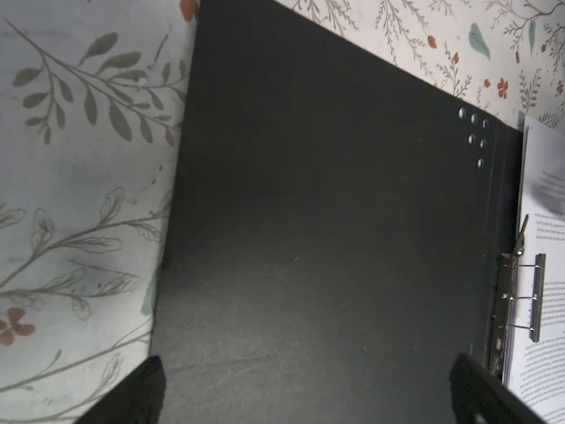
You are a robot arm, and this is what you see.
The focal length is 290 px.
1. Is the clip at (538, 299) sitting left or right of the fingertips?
right
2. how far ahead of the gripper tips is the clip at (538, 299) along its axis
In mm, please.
143
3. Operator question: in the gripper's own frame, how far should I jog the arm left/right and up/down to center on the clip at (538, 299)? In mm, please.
219 to the right; 108 down
